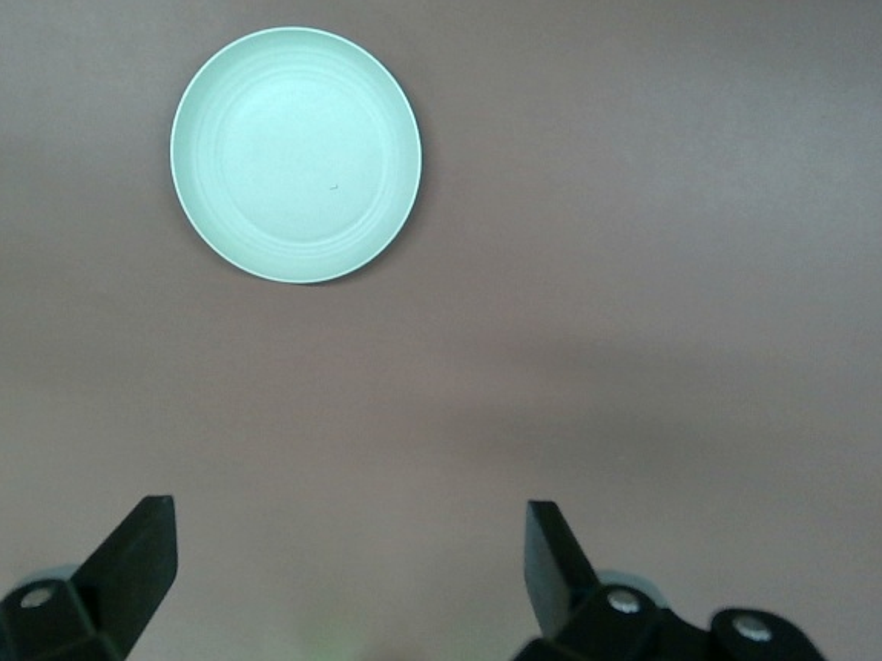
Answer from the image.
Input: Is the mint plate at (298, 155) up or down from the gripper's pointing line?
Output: Up
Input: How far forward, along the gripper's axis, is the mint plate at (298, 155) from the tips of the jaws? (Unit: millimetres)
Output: ~411 millimetres
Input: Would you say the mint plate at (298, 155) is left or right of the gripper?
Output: Left
